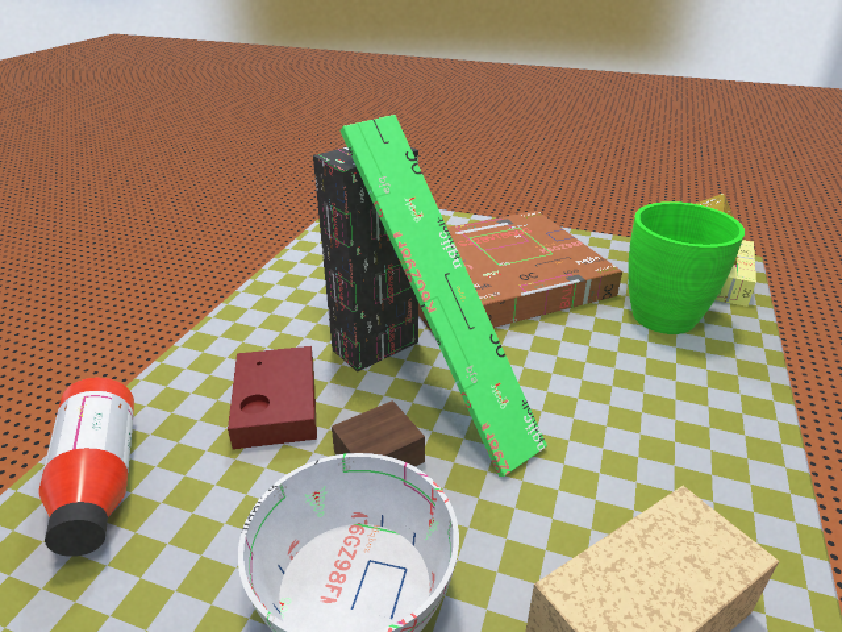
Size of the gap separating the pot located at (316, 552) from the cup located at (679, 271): 281mm
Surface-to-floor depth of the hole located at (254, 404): 6mm
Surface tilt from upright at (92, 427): 70 degrees
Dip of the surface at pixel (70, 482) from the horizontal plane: 24 degrees
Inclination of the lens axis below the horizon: 34 degrees
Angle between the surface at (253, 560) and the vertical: 11 degrees
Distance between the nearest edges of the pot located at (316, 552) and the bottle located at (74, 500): 92mm
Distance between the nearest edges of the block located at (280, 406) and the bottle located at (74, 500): 62mm
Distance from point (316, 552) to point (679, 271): 351mm
